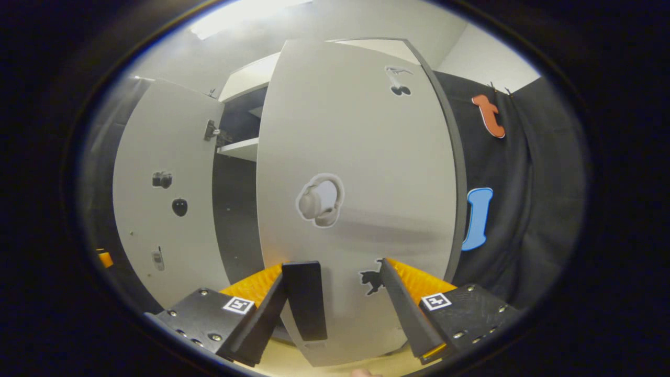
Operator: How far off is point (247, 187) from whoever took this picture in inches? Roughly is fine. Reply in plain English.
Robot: The camera sees point (247, 187) at a depth of 18 inches.
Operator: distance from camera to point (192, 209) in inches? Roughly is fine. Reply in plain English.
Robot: Seen from the camera, point (192, 209) lies at a depth of 10 inches.
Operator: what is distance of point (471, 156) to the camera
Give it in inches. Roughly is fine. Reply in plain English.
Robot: The camera is separated from point (471, 156) by 20 inches.
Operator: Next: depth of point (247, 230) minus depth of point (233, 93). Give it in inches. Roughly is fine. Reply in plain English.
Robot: Behind point (233, 93), at a greater camera distance, sits point (247, 230), by 5 inches.
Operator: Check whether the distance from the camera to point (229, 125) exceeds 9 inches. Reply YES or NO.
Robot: YES
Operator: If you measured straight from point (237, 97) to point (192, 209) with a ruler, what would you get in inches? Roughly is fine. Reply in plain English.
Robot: The distance of point (237, 97) from point (192, 209) is about 13 inches.
